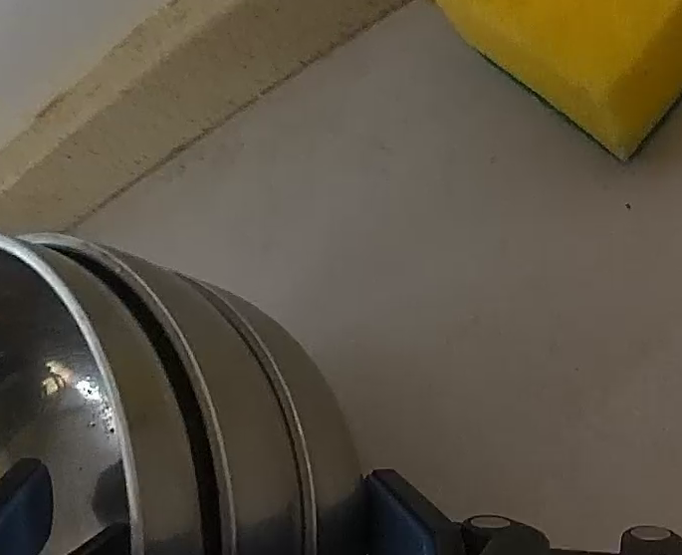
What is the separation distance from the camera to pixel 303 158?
0.707 ft

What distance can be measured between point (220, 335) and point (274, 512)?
29 mm

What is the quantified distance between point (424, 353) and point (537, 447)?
0.038 metres

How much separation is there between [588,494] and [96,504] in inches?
4.51

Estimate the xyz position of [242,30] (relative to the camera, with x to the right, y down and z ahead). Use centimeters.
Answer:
(-2.6, -7.1, 20.2)

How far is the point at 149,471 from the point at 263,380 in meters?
0.028

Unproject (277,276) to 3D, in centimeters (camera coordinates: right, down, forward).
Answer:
(-1.8, 0.0, 21.2)

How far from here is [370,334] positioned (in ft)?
0.636

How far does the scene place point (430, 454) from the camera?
0.179 m

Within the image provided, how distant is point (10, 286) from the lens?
142 millimetres

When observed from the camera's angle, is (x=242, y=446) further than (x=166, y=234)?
No

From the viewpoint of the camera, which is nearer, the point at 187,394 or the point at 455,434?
the point at 187,394

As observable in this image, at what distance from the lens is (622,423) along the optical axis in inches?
6.18

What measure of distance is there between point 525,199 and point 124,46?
12.4cm

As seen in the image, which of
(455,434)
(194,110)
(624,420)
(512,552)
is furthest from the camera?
(194,110)

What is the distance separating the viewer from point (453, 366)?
0.592 ft

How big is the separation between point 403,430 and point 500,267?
0.047 m

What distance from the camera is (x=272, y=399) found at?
0.116 meters

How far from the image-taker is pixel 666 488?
149 millimetres

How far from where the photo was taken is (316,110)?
21.6 cm

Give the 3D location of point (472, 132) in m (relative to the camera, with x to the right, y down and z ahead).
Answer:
(0.035, -0.038, 0.189)

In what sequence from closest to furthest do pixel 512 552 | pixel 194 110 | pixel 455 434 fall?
pixel 512 552
pixel 455 434
pixel 194 110

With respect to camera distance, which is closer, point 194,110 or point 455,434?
point 455,434
